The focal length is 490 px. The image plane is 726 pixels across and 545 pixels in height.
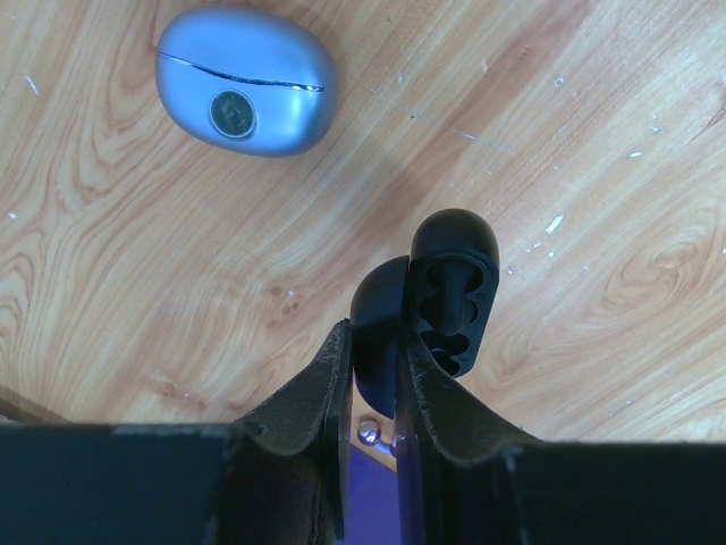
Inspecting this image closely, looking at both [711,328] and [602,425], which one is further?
[602,425]

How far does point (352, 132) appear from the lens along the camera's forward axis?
0.192 m

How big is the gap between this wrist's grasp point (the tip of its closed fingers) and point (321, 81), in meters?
0.086

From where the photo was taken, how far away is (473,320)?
135 millimetres

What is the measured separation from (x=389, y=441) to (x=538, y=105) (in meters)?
0.178

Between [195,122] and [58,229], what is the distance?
107 millimetres

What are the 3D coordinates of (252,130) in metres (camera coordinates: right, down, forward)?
(-0.038, -0.049, 0.169)

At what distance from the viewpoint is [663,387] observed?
0.725 ft

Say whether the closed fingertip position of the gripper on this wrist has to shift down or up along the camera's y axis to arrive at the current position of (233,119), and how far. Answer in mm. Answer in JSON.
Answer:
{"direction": "up", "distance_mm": 71}

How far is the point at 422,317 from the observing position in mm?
128

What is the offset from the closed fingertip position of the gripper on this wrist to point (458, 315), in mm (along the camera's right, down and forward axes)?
(21, -8, -23)

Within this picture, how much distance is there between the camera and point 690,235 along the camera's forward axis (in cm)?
18.9

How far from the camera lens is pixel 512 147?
185mm

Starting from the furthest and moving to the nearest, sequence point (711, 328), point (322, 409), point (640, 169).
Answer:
point (711, 328)
point (640, 169)
point (322, 409)

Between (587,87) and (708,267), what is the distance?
0.091m

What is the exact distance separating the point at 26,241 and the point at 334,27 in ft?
0.582

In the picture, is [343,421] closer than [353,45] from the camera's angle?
Yes

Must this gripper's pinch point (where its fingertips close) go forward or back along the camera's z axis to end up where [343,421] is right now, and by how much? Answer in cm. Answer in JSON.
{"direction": "back", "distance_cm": 6.4}

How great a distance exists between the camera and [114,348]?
0.260m

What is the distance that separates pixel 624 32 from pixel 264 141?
5.06 inches

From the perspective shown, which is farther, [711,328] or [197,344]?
[197,344]

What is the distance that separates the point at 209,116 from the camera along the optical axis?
0.170 meters

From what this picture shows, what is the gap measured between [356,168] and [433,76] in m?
0.045

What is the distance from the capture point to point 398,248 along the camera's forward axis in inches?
8.29

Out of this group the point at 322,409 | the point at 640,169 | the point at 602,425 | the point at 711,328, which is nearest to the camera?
the point at 322,409

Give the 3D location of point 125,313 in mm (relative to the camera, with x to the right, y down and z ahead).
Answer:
(-118, 21, 248)

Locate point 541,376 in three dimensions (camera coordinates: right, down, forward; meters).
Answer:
(0.085, 0.049, 0.228)
